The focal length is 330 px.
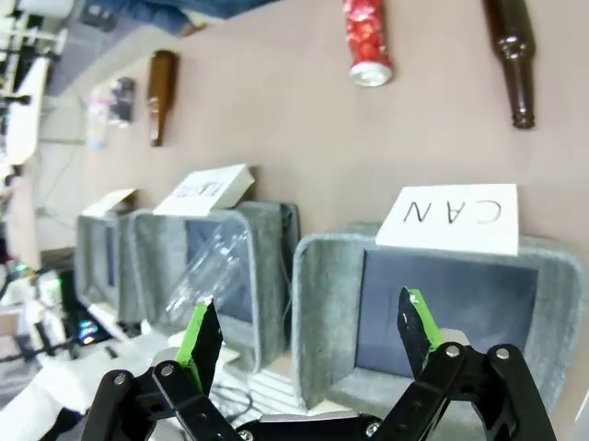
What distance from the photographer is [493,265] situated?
12.51 inches

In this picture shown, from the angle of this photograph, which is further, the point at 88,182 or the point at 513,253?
the point at 88,182

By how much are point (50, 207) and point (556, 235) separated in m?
2.147

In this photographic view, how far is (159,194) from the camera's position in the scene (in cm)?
59.4

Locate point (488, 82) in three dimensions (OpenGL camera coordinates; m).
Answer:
(0.213, 0.162, -0.310)

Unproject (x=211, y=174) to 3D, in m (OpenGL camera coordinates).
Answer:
(-0.123, 0.073, -0.454)

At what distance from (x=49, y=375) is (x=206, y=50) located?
0.750 m

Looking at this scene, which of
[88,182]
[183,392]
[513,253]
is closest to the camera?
[183,392]

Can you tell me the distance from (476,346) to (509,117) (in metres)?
0.262

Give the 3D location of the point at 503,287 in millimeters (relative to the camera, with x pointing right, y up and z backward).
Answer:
(223, -66, -313)

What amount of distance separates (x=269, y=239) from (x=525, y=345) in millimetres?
323

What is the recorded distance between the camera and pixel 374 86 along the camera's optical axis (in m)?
0.381

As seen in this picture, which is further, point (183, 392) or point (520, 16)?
point (520, 16)

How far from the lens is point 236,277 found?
0.479 m

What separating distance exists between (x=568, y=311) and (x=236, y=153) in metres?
0.465

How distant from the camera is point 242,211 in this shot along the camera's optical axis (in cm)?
38.7

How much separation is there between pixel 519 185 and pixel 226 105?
427 mm

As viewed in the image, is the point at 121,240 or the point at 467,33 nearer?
the point at 467,33

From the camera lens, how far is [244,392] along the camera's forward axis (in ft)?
2.351

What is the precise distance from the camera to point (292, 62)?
438mm

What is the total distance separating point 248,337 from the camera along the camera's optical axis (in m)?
0.478

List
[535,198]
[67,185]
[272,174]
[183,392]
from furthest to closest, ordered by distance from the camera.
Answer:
[67,185]
[272,174]
[535,198]
[183,392]

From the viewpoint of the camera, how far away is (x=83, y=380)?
581mm
